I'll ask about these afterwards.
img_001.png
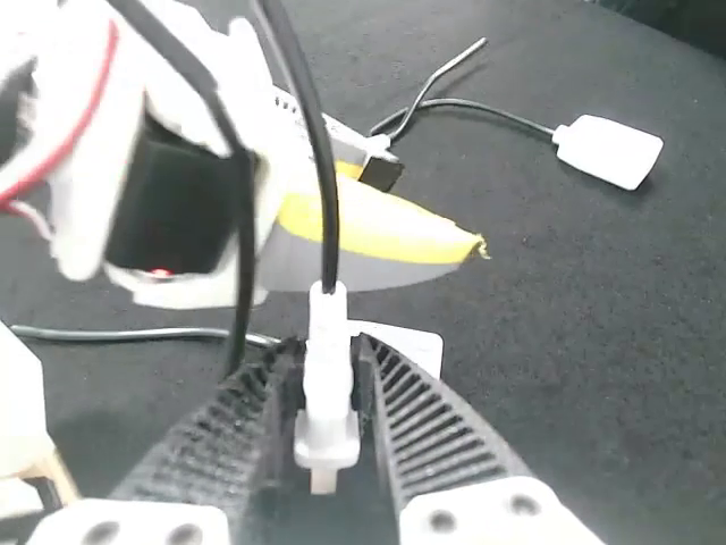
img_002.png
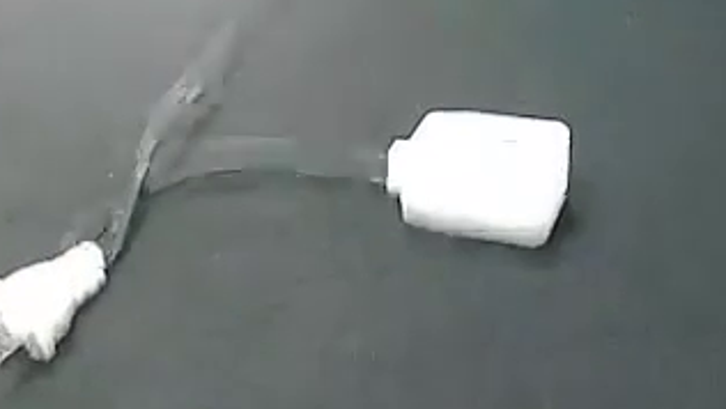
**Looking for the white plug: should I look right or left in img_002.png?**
right

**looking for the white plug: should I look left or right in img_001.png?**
right

